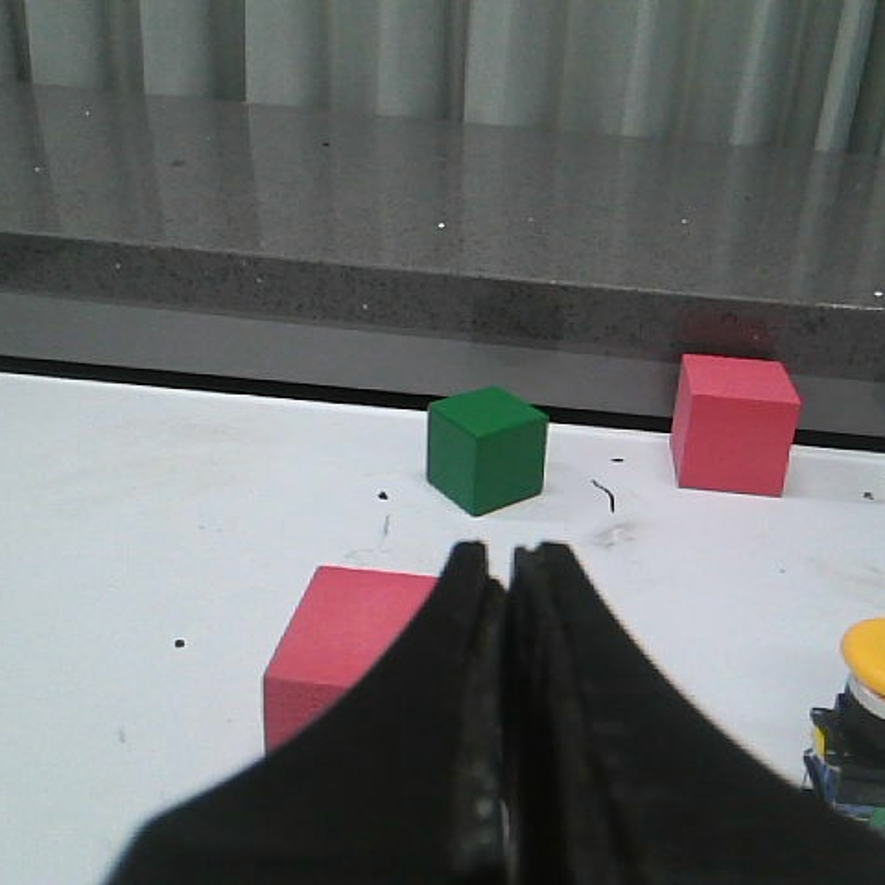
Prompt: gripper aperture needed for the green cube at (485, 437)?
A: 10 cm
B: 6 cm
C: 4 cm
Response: B: 6 cm

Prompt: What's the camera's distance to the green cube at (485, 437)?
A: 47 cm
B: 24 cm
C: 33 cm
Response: A: 47 cm

